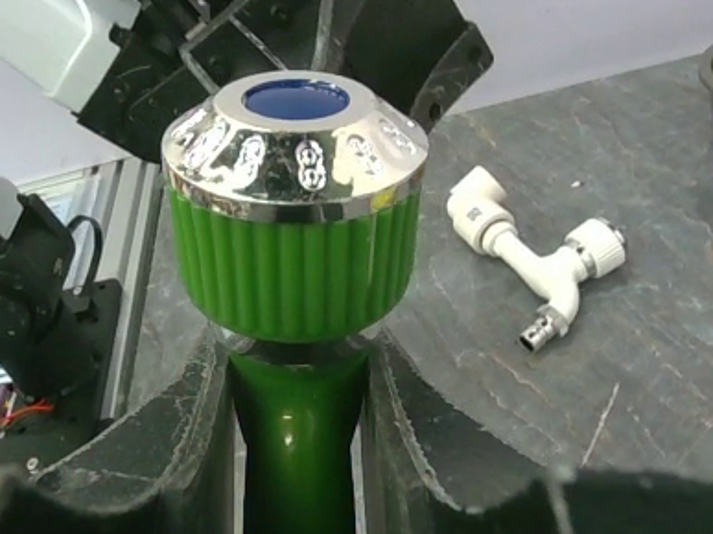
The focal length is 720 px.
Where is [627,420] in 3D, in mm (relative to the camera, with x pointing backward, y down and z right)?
(-437, 90, 159)

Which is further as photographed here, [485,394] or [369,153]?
[485,394]

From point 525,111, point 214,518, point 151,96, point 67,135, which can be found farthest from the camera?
point 67,135

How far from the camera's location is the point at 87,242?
0.68 meters

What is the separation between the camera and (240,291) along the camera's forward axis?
0.321 feet

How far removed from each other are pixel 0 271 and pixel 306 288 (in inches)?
16.00

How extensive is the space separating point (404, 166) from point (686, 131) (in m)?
0.60

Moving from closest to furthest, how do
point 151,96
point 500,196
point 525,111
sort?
1. point 151,96
2. point 500,196
3. point 525,111

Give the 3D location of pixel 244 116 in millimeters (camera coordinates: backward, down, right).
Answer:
(-94, -20, -15)

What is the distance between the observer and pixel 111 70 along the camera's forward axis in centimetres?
34.7

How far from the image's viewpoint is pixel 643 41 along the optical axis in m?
0.77

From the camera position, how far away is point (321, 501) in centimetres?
11.2

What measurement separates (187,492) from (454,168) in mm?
599

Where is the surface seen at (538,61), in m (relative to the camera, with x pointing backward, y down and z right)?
(-0.768, -0.219, 0.193)

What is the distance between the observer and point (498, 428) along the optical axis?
45.1 centimetres

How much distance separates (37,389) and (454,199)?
1.124 ft

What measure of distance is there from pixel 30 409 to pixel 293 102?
1.618 ft

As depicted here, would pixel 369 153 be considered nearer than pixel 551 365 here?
Yes

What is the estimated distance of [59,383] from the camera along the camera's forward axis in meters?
0.52

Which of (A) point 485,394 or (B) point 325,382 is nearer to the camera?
(B) point 325,382

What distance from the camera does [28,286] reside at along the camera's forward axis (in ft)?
1.49

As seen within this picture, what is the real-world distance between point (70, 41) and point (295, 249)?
30.0 centimetres

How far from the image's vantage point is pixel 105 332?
57.4cm
